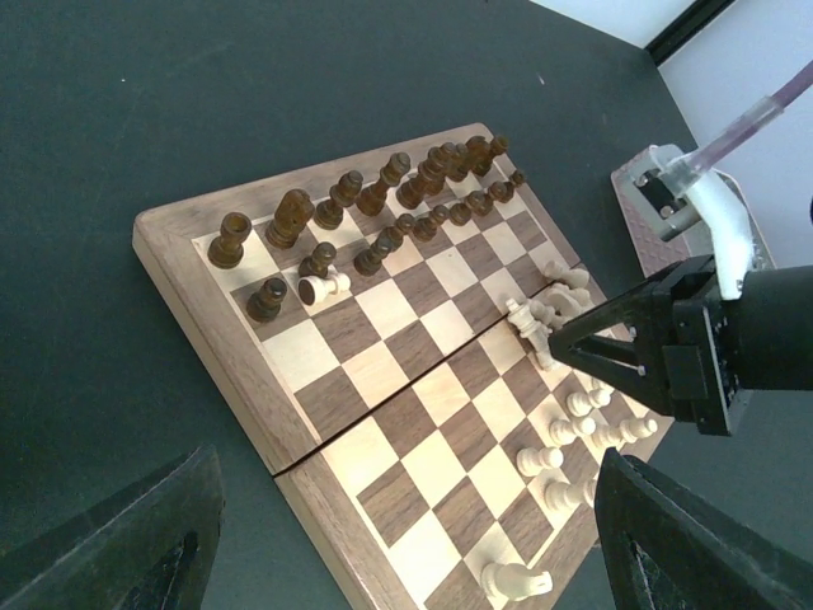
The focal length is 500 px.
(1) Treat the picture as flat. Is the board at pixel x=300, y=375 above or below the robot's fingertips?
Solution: above
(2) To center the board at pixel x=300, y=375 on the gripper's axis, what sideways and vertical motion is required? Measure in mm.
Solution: 57mm left, 66mm down
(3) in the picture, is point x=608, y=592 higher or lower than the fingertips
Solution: lower
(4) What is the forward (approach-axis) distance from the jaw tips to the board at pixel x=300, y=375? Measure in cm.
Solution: 13.7cm
